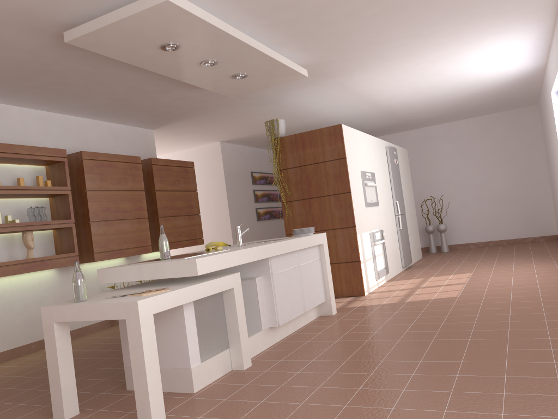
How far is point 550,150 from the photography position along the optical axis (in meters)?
7.68

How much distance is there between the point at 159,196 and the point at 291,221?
1.75m

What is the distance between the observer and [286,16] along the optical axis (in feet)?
12.0

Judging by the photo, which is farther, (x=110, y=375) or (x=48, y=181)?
(x=48, y=181)

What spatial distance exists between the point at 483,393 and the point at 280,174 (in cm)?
398

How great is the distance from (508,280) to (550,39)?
2603 millimetres

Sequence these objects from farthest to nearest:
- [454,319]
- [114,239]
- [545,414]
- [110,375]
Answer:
[114,239]
[454,319]
[110,375]
[545,414]

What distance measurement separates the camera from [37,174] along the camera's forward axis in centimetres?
502

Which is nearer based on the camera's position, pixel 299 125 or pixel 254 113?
pixel 254 113

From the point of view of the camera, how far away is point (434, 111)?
8.16m

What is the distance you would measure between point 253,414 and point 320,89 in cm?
429

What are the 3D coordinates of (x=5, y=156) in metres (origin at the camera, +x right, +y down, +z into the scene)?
(-2.49, -0.48, 4.41)

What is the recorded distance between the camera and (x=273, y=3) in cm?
344

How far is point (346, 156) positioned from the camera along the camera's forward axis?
561 cm

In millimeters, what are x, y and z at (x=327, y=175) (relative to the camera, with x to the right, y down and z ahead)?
(568, -394, 5688)

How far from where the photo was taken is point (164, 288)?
2783 millimetres

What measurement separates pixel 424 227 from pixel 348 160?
4764 mm

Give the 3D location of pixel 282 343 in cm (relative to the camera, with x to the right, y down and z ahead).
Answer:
(3, 106, 383)

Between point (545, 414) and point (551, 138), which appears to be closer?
point (545, 414)

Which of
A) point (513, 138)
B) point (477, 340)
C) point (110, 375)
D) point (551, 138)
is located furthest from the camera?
point (513, 138)

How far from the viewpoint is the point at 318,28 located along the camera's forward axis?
398cm

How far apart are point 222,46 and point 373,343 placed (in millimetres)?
2505

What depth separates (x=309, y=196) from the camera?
19.0ft
